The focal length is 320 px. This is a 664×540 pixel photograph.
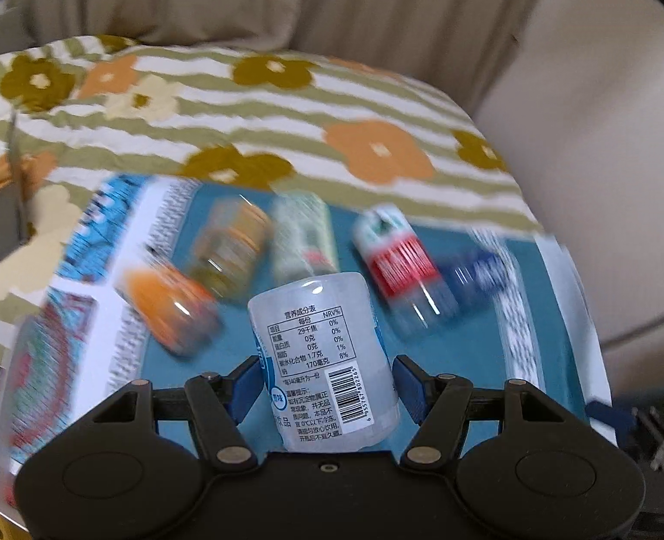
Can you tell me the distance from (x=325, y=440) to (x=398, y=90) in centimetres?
113.1

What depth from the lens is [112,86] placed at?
2.328ft

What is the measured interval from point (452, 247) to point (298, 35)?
1146 mm

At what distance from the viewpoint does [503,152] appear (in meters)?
1.089

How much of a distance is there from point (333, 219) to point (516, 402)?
0.319 metres

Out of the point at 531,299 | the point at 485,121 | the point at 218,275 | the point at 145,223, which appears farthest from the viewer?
the point at 485,121

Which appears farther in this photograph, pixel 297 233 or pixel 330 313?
pixel 297 233

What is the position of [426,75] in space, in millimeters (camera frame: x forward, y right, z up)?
(1197, 419, 869)

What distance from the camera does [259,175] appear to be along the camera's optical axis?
63.7cm

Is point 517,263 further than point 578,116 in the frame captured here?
No

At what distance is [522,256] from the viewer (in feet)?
1.444

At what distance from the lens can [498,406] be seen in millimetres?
87

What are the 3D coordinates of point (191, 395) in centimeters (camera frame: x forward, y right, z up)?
(8.5, -4.2, -3.7)

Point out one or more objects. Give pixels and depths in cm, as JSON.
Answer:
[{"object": "white nutrition label", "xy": [322, 357], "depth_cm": 11.8}, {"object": "teal cloth", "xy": [447, 357], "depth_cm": 31.7}]

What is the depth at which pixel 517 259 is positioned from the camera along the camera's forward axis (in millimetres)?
432

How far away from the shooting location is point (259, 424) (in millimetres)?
241

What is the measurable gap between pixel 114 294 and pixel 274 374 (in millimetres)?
236

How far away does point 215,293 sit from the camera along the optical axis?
27.2 cm
